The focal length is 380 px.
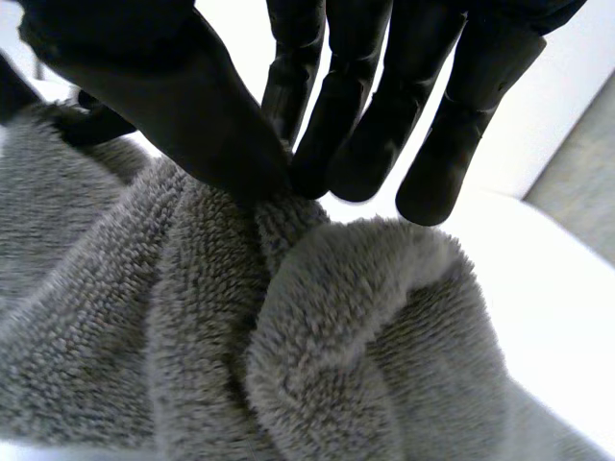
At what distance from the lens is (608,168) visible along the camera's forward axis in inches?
25.93

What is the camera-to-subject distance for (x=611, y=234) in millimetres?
635

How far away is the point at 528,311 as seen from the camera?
397mm

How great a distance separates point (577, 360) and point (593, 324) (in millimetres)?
102

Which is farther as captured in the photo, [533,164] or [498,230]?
[533,164]

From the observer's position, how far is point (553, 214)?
738 millimetres

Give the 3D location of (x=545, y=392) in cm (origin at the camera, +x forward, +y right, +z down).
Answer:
(29.8, 19.2, 13.1)

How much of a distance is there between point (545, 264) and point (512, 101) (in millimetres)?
309

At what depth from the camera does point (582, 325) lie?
413mm

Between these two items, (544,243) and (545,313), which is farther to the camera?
(544,243)

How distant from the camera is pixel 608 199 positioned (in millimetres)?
650

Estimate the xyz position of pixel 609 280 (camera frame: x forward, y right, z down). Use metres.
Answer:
(0.559, 0.456, 0.080)

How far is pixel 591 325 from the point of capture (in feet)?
1.379

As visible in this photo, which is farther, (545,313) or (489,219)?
(489,219)

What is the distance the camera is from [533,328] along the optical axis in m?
0.373

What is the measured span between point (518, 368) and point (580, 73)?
60.3 centimetres

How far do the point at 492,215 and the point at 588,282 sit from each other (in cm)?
16.5

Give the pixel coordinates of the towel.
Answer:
(289, 347)
